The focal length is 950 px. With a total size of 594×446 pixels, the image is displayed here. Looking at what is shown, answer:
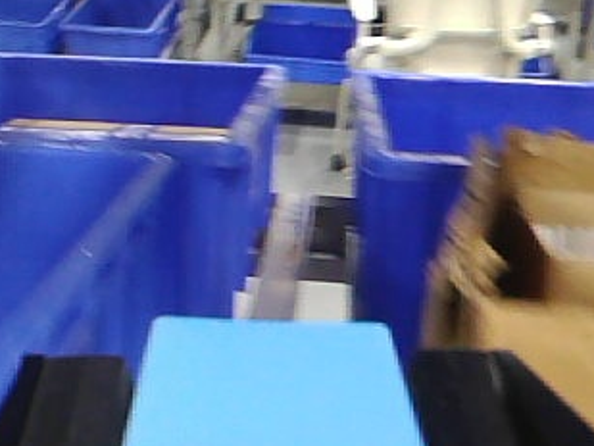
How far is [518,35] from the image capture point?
244.5 cm

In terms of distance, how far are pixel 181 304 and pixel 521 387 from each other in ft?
1.871

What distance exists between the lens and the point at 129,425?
99 mm

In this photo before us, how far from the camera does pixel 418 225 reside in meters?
0.644

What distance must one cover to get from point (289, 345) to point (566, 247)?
0.489 meters

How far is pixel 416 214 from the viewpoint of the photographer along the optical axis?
64.1 cm

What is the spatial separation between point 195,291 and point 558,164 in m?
0.258

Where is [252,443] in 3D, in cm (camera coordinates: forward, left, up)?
(9.6, 0.5, -2.2)

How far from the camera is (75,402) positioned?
0.101m

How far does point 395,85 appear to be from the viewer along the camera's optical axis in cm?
105.0

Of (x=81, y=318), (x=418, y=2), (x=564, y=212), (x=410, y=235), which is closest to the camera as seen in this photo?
(x=81, y=318)

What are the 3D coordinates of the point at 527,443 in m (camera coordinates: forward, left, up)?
(0.100, -0.023, -0.023)

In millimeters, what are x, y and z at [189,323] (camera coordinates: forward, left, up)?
(117, 13, -13)

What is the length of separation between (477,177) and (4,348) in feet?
0.842

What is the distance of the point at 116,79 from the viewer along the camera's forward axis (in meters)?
1.061

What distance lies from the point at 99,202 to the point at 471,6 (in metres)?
1.944

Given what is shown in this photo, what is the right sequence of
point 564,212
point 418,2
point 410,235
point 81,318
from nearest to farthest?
point 81,318 → point 564,212 → point 410,235 → point 418,2

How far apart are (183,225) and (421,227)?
0.161 m

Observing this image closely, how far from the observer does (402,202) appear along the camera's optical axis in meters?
0.640

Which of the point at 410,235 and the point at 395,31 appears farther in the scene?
the point at 395,31

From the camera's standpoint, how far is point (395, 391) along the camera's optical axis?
0.106 m

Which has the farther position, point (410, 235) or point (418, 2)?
point (418, 2)
